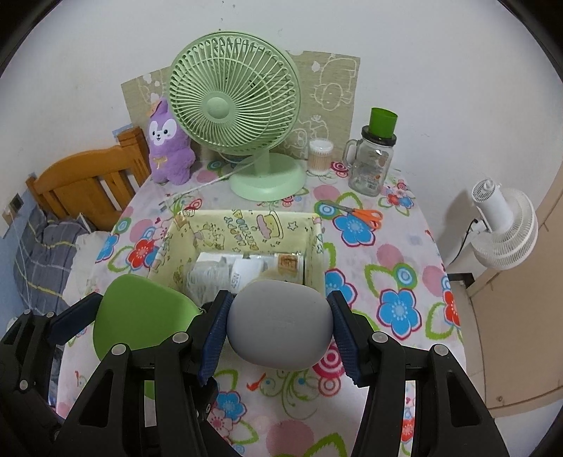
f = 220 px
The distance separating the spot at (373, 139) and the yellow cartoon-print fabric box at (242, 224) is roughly 0.283 m.
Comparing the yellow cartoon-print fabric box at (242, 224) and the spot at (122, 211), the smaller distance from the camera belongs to the yellow cartoon-print fabric box at (242, 224).
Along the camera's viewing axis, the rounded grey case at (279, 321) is 0.100 m out.
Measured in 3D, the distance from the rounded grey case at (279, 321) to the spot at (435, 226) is 0.859 m.
